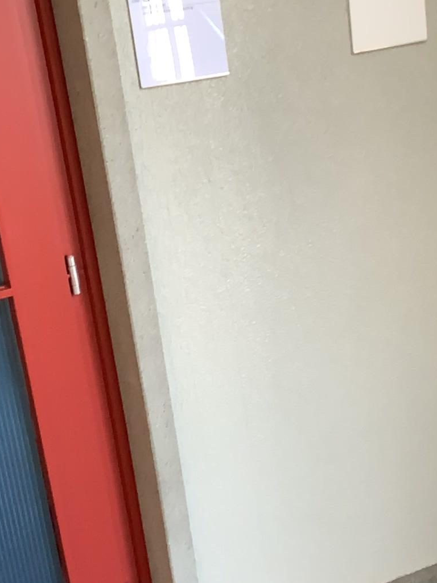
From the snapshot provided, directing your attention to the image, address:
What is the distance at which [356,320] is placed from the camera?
7.66 ft

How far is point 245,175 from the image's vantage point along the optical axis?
212cm

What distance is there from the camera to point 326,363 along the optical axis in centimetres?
232

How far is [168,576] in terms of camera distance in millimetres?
2258

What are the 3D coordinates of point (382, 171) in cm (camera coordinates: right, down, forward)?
(41, -30, 228)

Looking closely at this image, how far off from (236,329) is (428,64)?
0.82 m

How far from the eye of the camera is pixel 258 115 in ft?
6.91

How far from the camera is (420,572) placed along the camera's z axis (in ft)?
8.47

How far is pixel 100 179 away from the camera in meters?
1.99

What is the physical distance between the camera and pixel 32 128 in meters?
1.98

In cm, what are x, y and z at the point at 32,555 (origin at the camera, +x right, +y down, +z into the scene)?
(-45, 63, 217)

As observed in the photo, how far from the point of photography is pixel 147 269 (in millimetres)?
2061

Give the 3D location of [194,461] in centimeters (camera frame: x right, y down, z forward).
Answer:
(-6, 42, 222)

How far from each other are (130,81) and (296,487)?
1114 millimetres
